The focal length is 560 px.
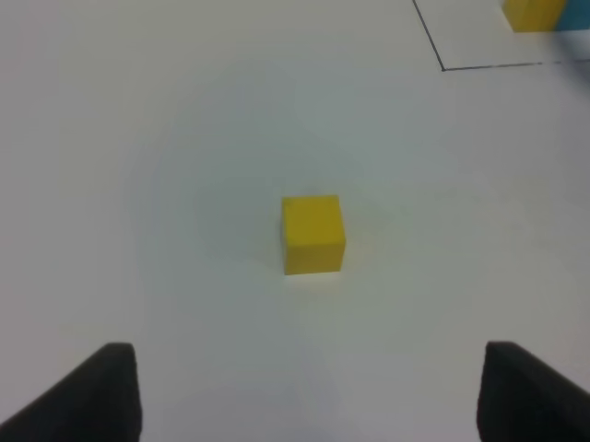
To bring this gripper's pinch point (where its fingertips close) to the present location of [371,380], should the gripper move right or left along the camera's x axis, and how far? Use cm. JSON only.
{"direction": "right", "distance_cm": 4.0}

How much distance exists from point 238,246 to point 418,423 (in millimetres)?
164

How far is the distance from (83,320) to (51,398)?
0.271 meters

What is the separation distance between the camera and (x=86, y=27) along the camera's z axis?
520 millimetres

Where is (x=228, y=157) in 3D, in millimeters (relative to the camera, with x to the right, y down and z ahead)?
(-57, -53, 441)

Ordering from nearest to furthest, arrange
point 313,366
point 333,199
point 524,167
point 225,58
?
point 313,366, point 333,199, point 524,167, point 225,58

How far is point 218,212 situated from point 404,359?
167 mm

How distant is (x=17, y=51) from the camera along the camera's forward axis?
1.622ft

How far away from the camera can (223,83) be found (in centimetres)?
49.0

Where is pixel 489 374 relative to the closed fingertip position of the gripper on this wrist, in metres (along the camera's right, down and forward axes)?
(0.034, -0.001, -0.013)

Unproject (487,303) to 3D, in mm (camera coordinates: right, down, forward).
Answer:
(126, 53, 379)

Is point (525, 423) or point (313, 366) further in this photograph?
point (313, 366)

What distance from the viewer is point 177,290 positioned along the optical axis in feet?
1.211

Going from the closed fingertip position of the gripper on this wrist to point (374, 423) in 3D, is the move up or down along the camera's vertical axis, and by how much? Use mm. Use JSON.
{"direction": "down", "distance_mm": 86}

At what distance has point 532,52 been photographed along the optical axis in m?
0.542

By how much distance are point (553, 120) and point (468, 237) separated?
15.9 cm

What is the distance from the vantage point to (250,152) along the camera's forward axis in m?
0.446

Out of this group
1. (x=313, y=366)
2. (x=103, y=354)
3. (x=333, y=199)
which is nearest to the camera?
(x=103, y=354)

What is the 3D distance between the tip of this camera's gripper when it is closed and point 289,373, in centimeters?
22.6

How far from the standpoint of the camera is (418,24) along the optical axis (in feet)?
1.826

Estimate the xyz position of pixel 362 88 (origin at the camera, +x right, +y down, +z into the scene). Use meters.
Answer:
(0.056, -0.121, 0.497)

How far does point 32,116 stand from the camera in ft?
1.480

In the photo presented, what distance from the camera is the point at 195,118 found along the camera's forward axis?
46.3cm

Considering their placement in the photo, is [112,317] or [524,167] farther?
[524,167]

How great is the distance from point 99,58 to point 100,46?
0.054 ft

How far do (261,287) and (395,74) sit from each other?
253mm
